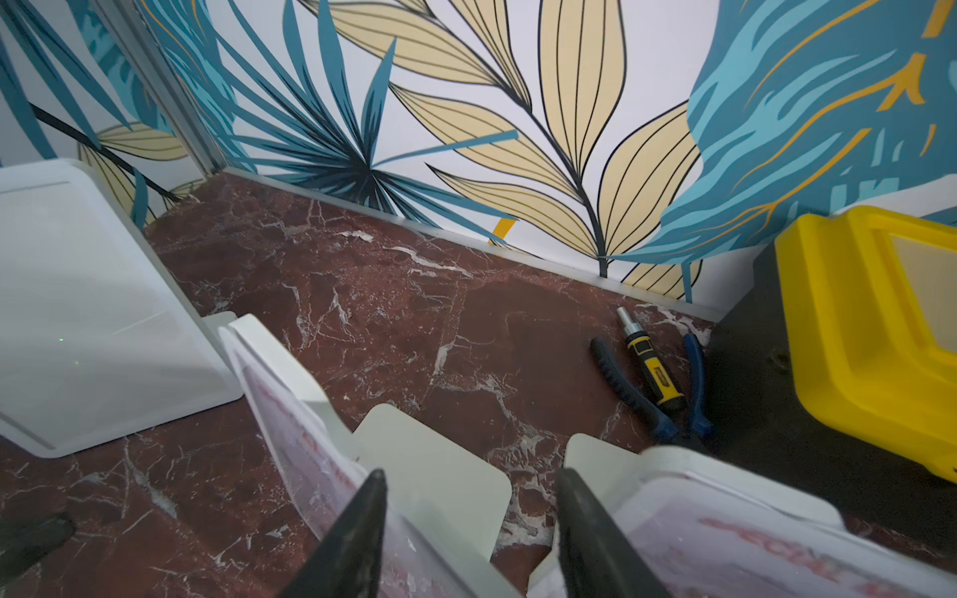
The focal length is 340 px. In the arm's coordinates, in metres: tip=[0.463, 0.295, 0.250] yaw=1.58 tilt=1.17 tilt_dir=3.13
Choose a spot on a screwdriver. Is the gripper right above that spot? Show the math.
Screwdriver: at (647, 365)
Where the gripper would land: (459, 560)
Gap right in the image ≈ 0.189 m
Gap up in the image ≈ 0.152 m
Image right, in the arm's axes = (cos(yaw), sin(yaw)) = (cos(1.58), sin(1.58)) = (-0.009, 1.000)
Image up, in the arm's axes = (-sin(yaw), cos(yaw)) = (-1.000, -0.009)
Move = gap right · image right + gap up · image up = 0.189 · (-0.009, 1.000) + 0.152 · (-1.000, -0.009) = (-0.154, 0.188) m
New position = tip + move = (0.463, 0.295) + (-0.154, 0.188) = (0.309, 0.483) m
Length of the move = √((-0.154)² + 0.188²) = 0.243 m
Lined up (within 0.02 m)? 0.243 ≥ 0.02, so no
